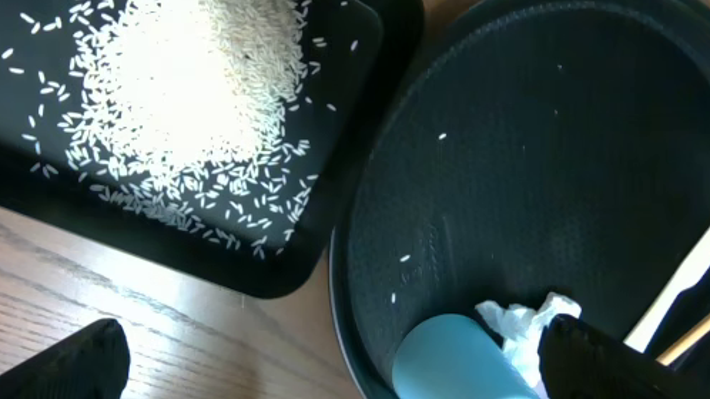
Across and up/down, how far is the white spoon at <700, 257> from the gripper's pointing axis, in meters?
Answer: right by 0.29 m, then down by 0.14 m
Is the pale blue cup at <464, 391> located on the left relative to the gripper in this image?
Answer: no
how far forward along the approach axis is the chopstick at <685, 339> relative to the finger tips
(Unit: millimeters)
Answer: 195 mm
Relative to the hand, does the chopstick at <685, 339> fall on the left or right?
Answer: right
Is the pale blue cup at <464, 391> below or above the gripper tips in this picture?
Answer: below
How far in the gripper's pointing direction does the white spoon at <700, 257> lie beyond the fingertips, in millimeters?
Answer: 225 mm
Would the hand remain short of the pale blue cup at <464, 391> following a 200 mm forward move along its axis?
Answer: no
